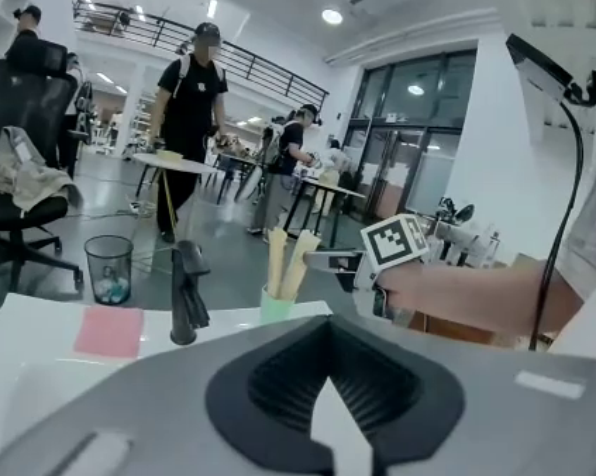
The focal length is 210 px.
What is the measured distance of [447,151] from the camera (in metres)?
3.24

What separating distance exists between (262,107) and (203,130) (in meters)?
4.81

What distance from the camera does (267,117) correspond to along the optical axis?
5496 millimetres

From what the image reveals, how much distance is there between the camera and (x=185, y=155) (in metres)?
1.45

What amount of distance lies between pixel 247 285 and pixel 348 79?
6302mm

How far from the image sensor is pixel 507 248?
2159mm

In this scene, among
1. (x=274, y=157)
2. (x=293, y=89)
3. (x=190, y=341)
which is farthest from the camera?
(x=293, y=89)

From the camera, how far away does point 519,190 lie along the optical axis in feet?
6.55

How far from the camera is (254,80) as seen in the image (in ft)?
15.86

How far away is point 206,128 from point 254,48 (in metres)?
5.27

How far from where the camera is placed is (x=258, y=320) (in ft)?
1.47

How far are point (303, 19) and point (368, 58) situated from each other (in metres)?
2.10

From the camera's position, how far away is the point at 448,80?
3026mm

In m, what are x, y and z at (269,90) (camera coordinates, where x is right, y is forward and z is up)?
(-0.879, 5.061, 3.983)

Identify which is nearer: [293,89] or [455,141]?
[455,141]

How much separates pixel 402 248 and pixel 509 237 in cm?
336.9

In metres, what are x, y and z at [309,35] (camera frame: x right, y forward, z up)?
(0.125, 4.615, 5.813)

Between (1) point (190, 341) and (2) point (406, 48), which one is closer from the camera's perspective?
(1) point (190, 341)

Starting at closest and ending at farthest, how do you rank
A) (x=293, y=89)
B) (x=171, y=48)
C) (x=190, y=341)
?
(x=190, y=341)
(x=171, y=48)
(x=293, y=89)

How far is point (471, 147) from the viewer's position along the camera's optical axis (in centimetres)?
253.3

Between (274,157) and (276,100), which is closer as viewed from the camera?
(274,157)

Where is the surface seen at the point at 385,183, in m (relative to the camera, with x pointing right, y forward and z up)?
(2.023, 4.574, 1.257)

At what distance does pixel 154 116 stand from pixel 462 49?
17.651 feet
